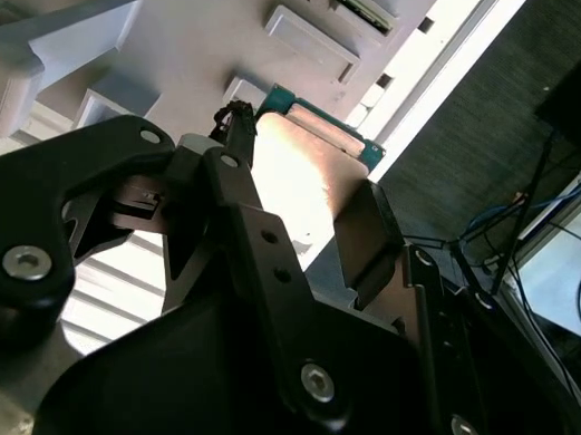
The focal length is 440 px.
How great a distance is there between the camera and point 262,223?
0.303 ft

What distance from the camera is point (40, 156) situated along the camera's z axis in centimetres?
8.4

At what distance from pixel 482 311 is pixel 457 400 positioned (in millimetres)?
41

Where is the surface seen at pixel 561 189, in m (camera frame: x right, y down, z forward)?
(0.756, -0.080, 1.250)

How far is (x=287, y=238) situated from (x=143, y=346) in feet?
0.121

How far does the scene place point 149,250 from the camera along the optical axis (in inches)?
13.71

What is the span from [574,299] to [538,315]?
110mm

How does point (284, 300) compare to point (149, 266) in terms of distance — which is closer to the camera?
point (284, 300)

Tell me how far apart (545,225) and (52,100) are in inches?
50.57

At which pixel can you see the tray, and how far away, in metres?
(195,9), 0.245 metres

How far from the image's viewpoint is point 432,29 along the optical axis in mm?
261

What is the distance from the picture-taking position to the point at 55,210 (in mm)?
75

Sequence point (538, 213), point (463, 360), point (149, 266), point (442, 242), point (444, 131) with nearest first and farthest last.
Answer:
point (463, 360)
point (149, 266)
point (538, 213)
point (444, 131)
point (442, 242)

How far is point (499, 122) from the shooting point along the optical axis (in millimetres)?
1168

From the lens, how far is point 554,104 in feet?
3.635

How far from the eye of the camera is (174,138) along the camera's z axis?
28.8 cm

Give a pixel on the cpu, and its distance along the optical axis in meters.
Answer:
(297, 185), 0.154 meters

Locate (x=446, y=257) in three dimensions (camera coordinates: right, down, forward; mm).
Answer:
(448, 113, 1293)

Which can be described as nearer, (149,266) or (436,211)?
(149,266)
